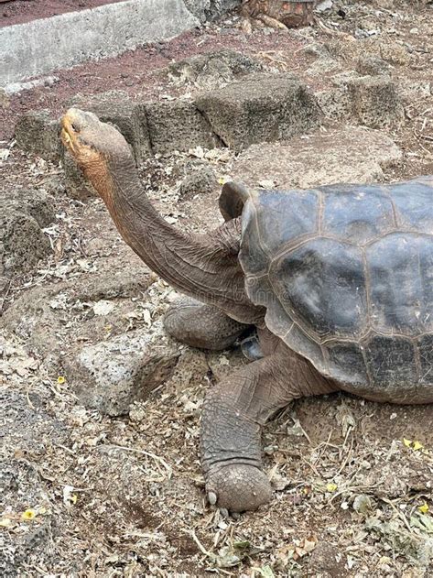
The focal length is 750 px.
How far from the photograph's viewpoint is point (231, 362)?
303cm

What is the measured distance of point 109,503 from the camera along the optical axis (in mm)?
2546

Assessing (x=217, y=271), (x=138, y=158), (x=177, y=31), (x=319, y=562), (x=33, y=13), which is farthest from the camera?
(x=177, y=31)

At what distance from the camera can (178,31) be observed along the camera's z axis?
6.96 metres

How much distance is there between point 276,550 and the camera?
239 cm

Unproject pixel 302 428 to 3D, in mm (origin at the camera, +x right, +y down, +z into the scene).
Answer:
(319, 516, 2783)

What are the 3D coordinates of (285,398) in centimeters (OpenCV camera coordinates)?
(25, 39, 269)

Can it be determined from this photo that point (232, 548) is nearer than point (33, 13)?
Yes

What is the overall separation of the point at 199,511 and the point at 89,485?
39 centimetres

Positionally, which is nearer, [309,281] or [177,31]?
[309,281]

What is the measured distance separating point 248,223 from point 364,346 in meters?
0.56

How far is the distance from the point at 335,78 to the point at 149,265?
3647 millimetres

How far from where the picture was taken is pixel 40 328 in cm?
327

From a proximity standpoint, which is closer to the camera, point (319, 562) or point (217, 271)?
point (319, 562)

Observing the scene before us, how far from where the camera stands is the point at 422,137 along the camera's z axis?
5.15m

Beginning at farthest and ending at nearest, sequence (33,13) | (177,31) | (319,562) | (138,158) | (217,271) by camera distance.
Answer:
(177,31) → (33,13) → (138,158) → (217,271) → (319,562)

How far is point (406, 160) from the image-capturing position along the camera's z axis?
4803 millimetres

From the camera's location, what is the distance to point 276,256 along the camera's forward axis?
2517 mm

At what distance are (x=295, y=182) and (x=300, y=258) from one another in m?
2.03

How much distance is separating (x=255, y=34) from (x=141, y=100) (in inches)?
89.8

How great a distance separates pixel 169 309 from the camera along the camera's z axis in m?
3.18

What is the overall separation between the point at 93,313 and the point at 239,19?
508cm

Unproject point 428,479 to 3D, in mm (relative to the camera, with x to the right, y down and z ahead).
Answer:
(708, 635, 2502)
